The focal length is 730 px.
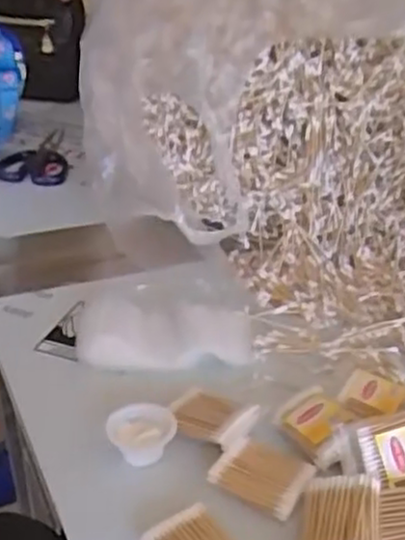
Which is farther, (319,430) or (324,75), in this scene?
(324,75)

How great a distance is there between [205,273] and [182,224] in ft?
0.282

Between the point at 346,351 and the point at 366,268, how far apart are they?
15.1 cm

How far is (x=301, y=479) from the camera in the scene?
21.45 inches

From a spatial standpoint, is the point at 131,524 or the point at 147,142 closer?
the point at 131,524

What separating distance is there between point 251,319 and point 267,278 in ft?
0.239

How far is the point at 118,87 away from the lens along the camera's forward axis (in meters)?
0.855

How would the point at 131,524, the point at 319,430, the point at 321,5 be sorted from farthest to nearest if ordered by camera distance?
the point at 321,5
the point at 319,430
the point at 131,524

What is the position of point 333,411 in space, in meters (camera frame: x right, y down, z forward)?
(0.109, 0.117, 0.590)

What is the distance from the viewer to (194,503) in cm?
52.8

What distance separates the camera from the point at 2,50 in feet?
3.437

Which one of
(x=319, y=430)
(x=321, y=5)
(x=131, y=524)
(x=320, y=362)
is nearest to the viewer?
(x=131, y=524)

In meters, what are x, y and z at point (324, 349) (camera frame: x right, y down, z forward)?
(0.118, 0.077, 0.695)

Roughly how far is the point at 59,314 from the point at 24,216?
20.9cm

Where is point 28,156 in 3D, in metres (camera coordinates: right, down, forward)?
(-0.238, -0.153, 1.057)

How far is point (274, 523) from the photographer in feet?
1.699

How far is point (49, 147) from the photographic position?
1.064 m

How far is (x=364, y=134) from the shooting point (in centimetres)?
82.6

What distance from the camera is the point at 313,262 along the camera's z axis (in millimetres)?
812

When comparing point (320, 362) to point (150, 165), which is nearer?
point (320, 362)

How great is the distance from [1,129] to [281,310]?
1.804ft

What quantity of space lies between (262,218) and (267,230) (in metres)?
0.023

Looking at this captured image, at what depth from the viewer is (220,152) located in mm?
793
